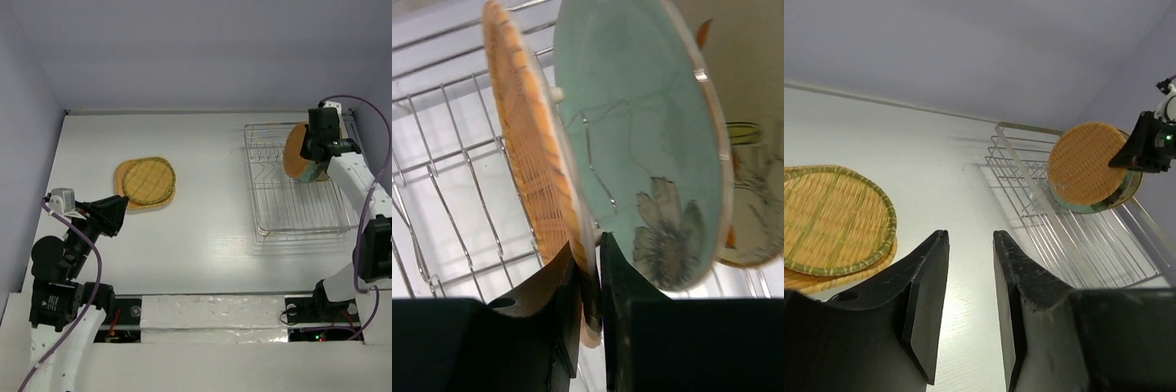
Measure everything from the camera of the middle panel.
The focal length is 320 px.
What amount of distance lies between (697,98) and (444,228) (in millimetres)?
280

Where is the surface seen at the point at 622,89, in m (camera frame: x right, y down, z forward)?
(0.019, -0.059, 0.177)

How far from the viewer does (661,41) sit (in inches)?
5.11

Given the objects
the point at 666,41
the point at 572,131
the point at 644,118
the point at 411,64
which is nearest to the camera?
the point at 666,41

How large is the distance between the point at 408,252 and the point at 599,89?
252 millimetres

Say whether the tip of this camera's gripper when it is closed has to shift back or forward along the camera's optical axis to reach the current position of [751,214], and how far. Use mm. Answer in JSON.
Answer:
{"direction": "forward", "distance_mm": 27}

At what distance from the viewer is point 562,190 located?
10.6 cm

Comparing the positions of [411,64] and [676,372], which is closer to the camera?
[676,372]

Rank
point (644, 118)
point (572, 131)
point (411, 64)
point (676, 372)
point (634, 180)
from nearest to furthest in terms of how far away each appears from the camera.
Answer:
point (676, 372) < point (644, 118) < point (634, 180) < point (572, 131) < point (411, 64)

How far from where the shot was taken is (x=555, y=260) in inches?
4.27

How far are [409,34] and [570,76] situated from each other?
0.205m

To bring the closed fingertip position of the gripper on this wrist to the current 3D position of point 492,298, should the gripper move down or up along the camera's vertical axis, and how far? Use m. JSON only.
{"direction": "down", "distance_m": 0.081}

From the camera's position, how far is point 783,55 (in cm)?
12.4

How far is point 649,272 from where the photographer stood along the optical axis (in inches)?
8.95

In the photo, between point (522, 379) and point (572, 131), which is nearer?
point (522, 379)

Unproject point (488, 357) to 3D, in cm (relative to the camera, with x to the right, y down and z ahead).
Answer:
(-1.0, 1.7, 3.4)

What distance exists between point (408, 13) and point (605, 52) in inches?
10.25

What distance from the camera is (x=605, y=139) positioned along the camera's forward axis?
22.2 centimetres

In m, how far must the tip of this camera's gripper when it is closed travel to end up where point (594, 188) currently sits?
0.118

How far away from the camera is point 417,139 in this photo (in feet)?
1.066

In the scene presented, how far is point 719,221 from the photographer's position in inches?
5.34

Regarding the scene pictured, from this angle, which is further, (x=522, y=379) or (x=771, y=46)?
(x=771, y=46)

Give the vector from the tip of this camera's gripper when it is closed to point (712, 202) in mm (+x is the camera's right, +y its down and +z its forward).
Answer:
(52, -18, -11)

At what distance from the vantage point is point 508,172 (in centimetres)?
32.5

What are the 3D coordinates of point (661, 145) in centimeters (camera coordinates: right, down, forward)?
(3.9, -2.6, 16.9)

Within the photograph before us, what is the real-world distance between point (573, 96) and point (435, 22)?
0.196 metres

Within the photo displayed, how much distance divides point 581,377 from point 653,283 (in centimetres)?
13.1
